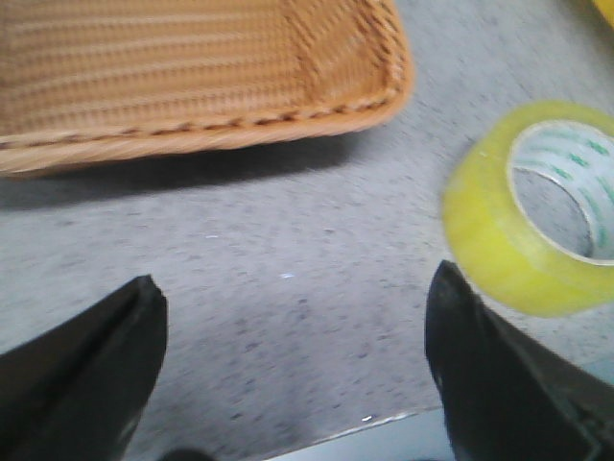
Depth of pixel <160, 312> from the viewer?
I'd estimate 103 millimeters.
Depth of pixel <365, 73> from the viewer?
I'd estimate 246 millimeters.
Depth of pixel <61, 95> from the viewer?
I'd estimate 263 millimeters.
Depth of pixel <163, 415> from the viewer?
I'd estimate 210 millimeters.
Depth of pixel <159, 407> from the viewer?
I'd estimate 212 millimeters.
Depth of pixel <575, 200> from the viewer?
I'd estimate 293 millimeters.
